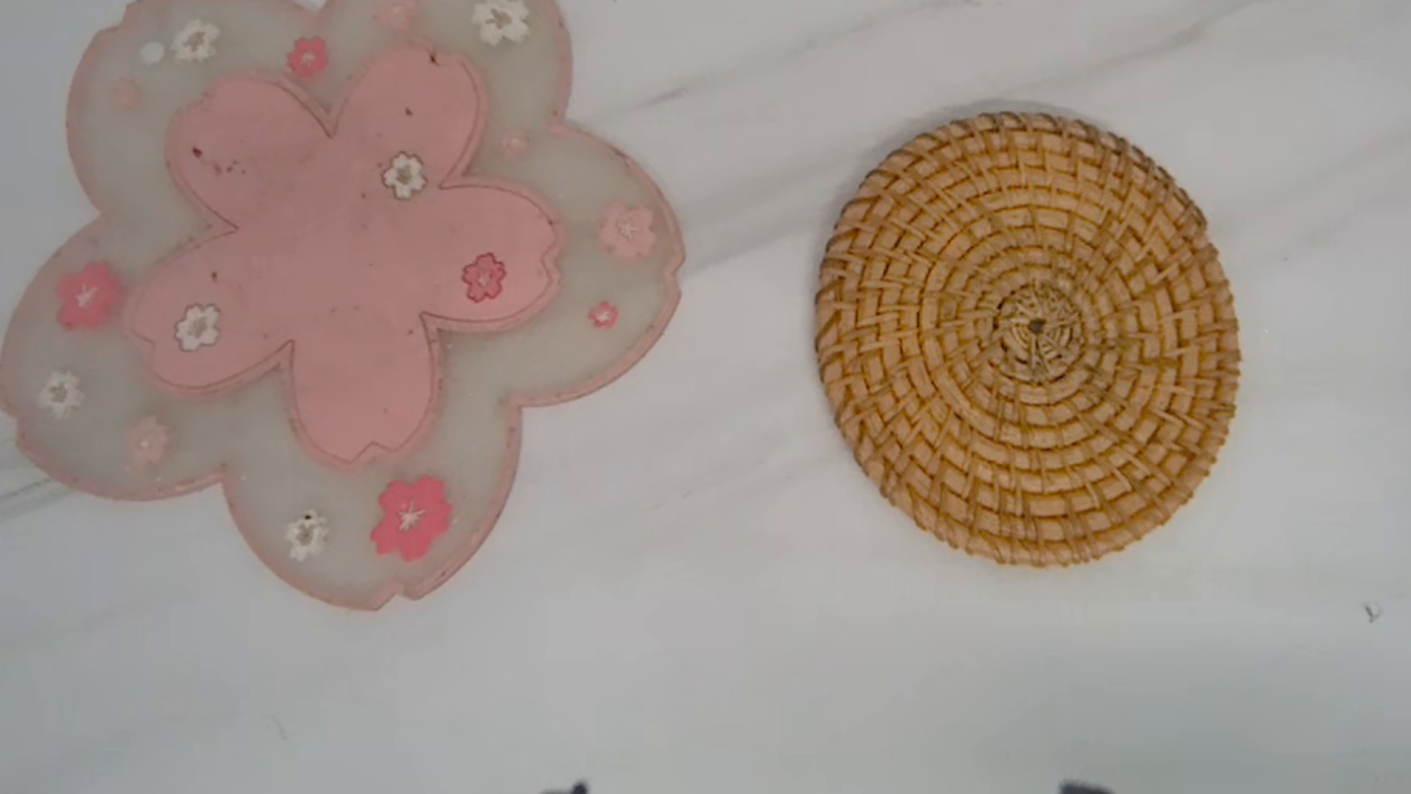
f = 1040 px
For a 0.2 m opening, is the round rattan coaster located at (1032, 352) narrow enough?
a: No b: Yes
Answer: b
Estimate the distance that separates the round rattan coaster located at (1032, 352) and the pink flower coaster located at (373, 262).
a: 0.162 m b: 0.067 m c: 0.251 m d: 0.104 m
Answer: a
